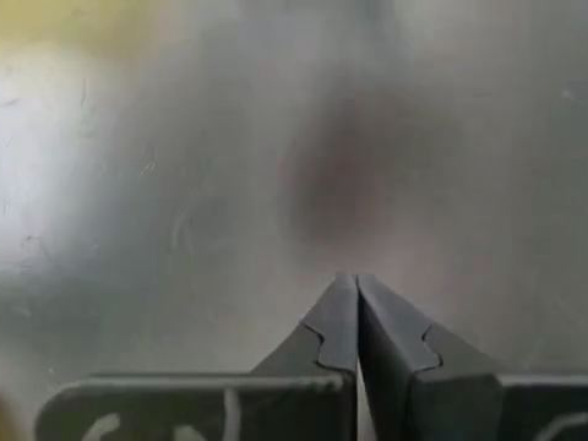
Who is nearer to the camera, pixel (398, 335) or pixel (173, 164)?

Pixel (398, 335).

By what amount is pixel (282, 42) deeper than pixel (384, 310) (cm)? A rough figure will do.

15 centimetres.

From where this photo was taken, how far away is pixel (556, 295) (cm)? A rough figure will do.

14 centimetres.

How much distance separates the camera from pixel (354, 125) (cm)? A rough figure will do.

19 centimetres.

If I'm looking through this camera, how far away is pixel (508, 109) (cm)? A rough figure will do.

17 centimetres.

